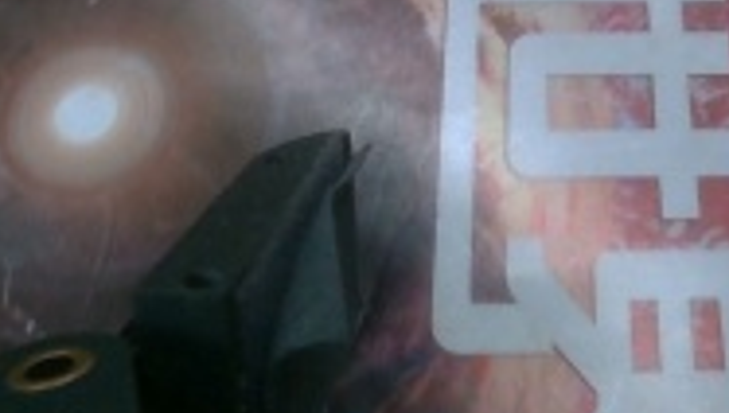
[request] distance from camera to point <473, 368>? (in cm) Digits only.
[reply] 9.0
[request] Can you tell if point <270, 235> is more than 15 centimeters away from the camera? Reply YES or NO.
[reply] NO.
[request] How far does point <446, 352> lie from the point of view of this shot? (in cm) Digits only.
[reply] 9.1
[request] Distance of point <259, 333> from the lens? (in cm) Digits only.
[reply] 7.0
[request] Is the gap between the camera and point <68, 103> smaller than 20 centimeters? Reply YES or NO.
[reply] YES.
